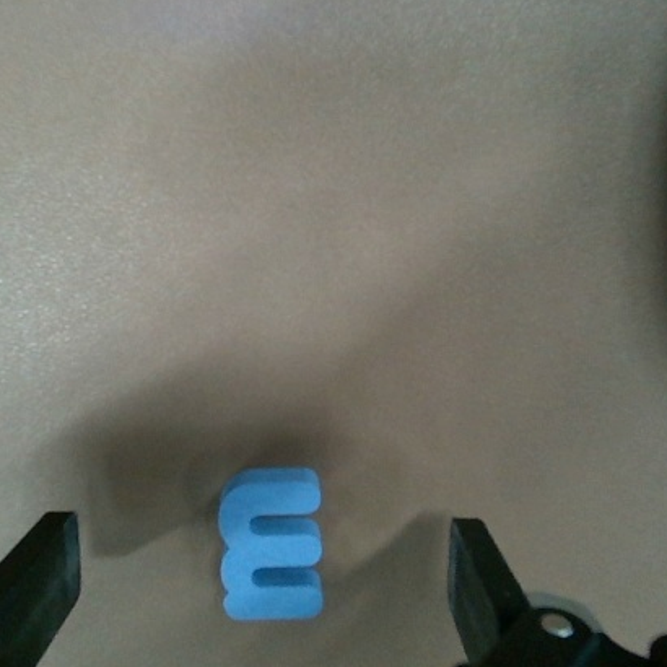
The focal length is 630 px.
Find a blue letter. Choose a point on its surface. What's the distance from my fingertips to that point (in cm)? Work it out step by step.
Where the fingertips would meet: at (264, 547), depth ≈ 16.4 cm
Blue letter: at (270, 544), depth ≈ 14.9 cm
Ahead = object depth − fingertip depth = 14.9 − 16.4 = -1.5 cm
Right of the fingertips ≈ 0.2 cm
Down from the fingertips ≈ -0.7 cm
Distance = √(ahead² + right² + down²) = √((-1.5)² + 0.2² + (-0.7)²) = 1.7 cm
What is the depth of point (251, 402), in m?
0.15
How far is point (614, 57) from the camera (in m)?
0.14
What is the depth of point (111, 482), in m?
0.15
